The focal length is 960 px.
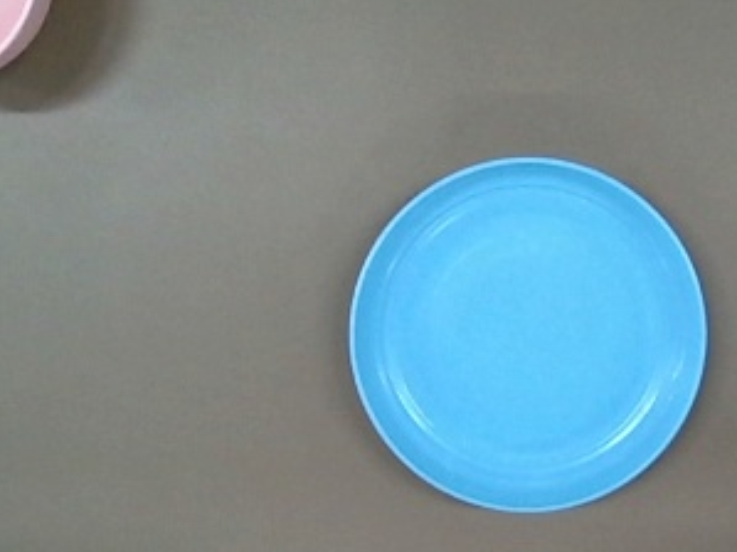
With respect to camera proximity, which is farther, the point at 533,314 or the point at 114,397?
the point at 114,397

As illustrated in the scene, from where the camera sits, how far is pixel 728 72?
1.700 feet

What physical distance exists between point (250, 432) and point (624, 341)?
227 mm

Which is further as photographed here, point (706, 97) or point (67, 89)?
point (67, 89)

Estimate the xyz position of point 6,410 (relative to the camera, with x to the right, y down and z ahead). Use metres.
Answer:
(-0.213, 0.082, 0.599)

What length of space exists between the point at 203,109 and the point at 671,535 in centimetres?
36.5

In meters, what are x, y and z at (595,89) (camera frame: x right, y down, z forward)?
(0.126, -0.103, 0.532)

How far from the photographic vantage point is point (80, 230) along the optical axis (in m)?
0.585

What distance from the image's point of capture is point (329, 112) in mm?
557

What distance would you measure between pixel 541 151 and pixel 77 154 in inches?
10.31

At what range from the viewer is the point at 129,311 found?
58.3cm

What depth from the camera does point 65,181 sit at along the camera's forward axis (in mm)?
584

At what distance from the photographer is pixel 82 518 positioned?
596 millimetres

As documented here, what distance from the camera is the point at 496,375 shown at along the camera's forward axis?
545 mm

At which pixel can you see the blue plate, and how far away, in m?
(528, 333), 0.541 m

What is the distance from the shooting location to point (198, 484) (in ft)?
1.912
